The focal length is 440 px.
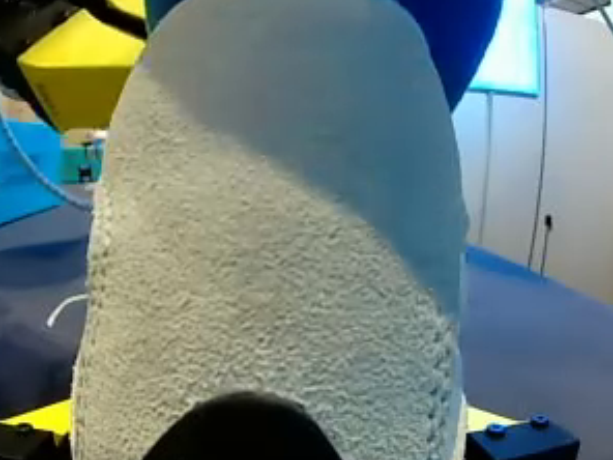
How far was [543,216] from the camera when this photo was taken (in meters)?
2.245

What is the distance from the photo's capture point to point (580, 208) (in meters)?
2.232

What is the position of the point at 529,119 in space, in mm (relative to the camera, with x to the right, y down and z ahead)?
(1255, -611, 2173)

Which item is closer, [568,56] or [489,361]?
[489,361]

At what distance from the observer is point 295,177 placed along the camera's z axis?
68mm

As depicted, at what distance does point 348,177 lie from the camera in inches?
2.72

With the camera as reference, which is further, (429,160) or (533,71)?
(533,71)

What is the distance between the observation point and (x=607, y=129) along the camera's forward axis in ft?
7.062

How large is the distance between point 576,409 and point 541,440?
0.403 feet

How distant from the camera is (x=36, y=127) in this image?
55.3 centimetres

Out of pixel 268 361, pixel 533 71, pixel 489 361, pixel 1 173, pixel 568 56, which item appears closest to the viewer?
pixel 268 361

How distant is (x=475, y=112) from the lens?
184.0cm

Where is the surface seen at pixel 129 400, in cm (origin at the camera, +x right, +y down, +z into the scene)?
(-2.8, 2.7, 6.2)

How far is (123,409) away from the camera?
62mm

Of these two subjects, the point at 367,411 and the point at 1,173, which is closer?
the point at 367,411

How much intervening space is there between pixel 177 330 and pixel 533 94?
174.8cm

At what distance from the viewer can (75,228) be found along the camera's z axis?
494 mm

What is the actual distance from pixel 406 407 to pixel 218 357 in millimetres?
31

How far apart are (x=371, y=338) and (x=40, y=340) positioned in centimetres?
20.6

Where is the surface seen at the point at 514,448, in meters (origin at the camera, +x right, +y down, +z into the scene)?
(0.046, 0.047, 0.079)

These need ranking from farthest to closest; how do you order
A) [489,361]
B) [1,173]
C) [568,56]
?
1. [568,56]
2. [1,173]
3. [489,361]

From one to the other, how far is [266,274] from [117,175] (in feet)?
0.103

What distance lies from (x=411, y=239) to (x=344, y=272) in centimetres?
1.3
